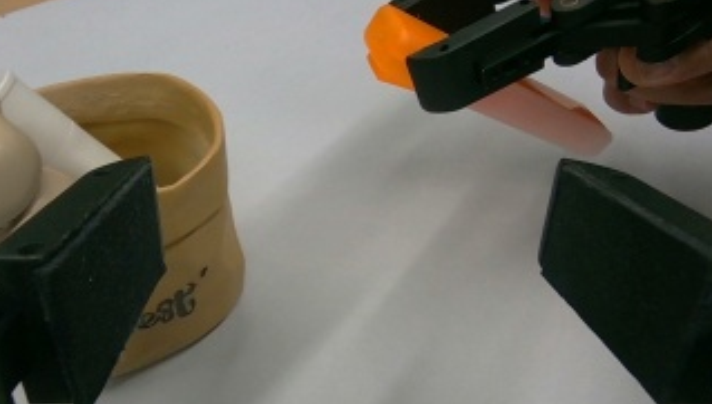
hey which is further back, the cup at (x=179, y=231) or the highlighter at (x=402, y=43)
The highlighter is the farther one.

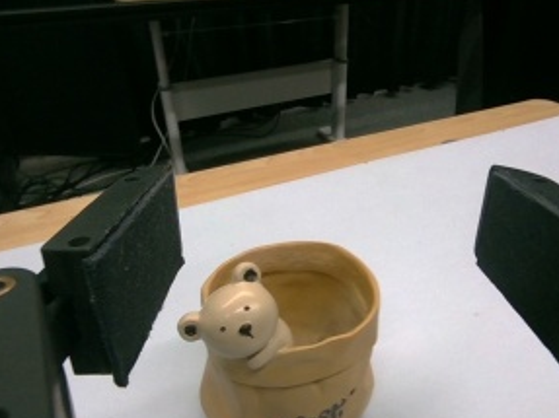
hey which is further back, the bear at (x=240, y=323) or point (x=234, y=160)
Point (x=234, y=160) is the farther one.

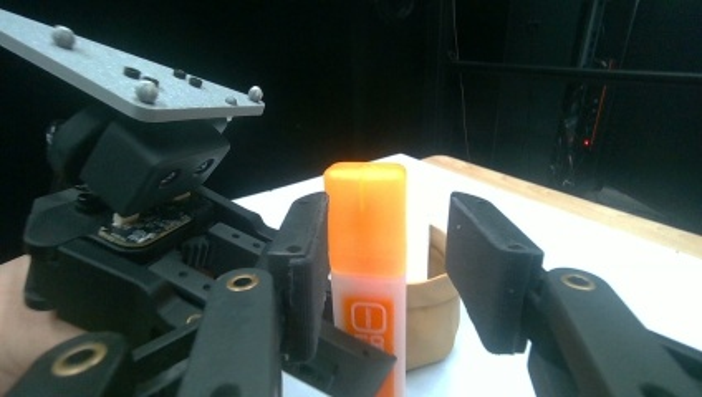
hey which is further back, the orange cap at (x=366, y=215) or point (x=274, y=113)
Point (x=274, y=113) is the farther one.

